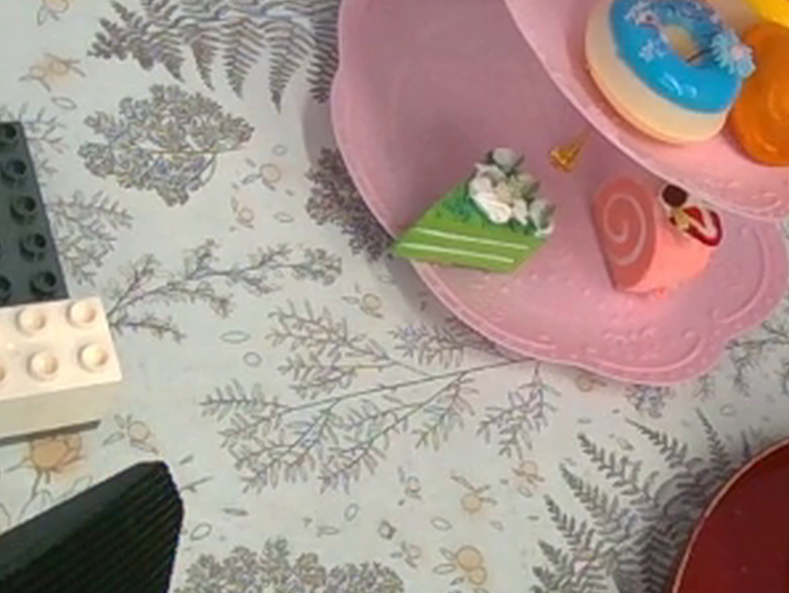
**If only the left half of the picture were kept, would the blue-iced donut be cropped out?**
yes

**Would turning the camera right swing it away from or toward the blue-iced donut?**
toward

